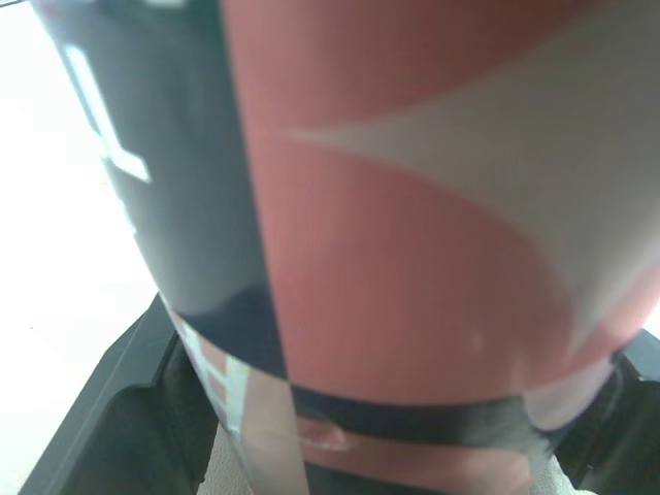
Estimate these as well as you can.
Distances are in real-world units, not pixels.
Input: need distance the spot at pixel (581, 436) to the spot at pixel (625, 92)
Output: 54 millimetres.
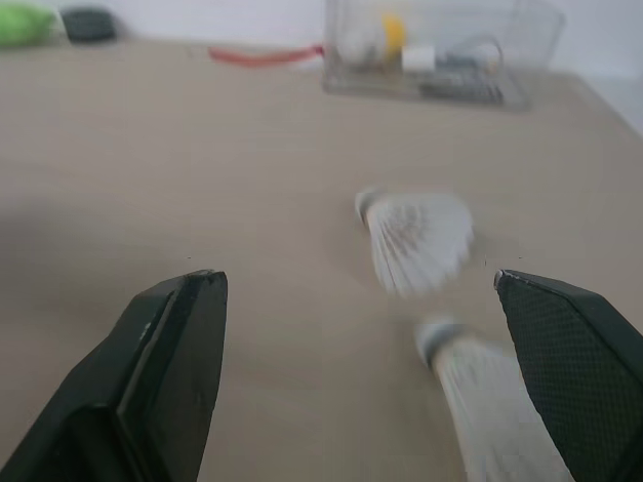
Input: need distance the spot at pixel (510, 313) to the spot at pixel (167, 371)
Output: 78 millimetres.
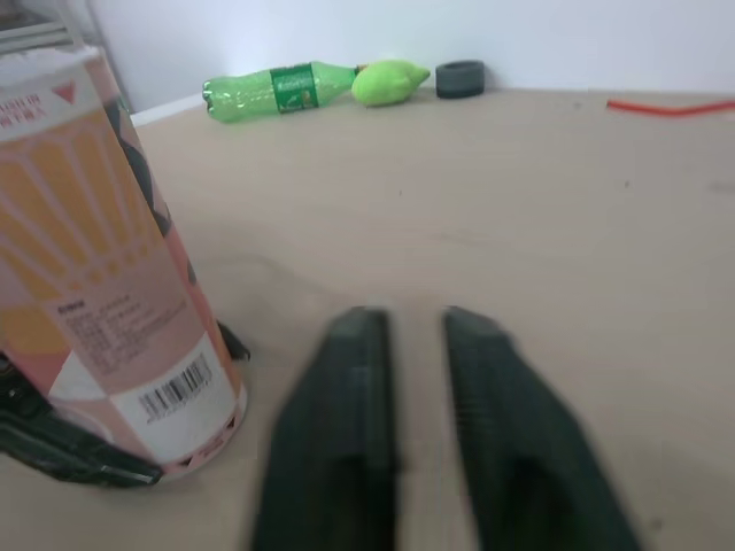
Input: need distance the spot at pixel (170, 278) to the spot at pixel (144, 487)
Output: 82 millimetres.
